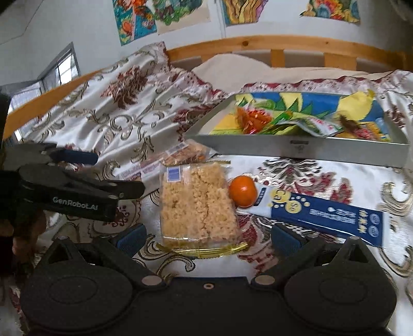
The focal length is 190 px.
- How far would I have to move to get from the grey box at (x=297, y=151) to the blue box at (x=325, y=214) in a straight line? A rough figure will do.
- 96 mm
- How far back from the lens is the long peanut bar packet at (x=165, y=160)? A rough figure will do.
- 245 mm
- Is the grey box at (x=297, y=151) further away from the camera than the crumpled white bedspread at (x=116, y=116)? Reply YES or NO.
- NO
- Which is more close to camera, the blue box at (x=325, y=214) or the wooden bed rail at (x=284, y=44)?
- the blue box
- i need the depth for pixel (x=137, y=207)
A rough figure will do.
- 230 mm
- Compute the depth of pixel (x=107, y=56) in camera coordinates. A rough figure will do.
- 813 mm
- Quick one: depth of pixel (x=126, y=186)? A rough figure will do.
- 168 mm
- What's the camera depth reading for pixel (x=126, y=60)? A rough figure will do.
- 495 mm
